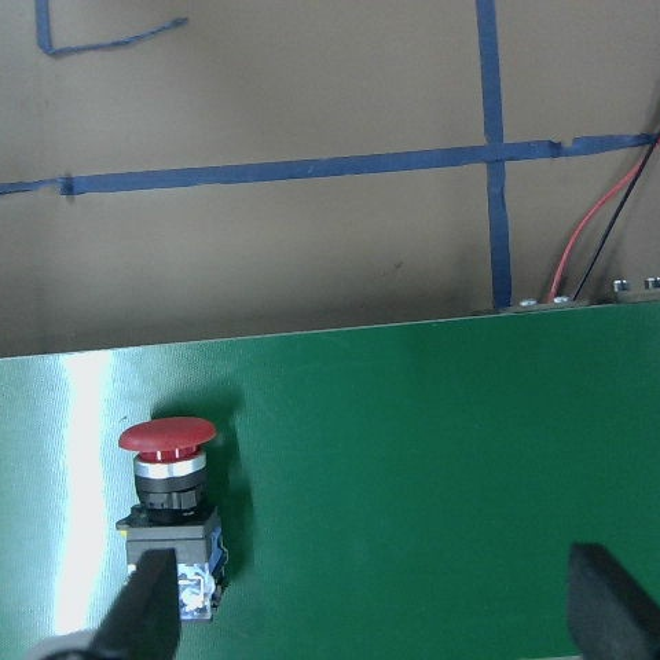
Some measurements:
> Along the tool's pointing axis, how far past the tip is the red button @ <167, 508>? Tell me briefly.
Looks like 10.4 cm.
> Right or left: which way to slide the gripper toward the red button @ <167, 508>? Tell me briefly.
From what I can see, left.
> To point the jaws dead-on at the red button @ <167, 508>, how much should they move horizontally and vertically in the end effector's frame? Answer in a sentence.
Move 7.7 cm to the left and 2.8 cm down.
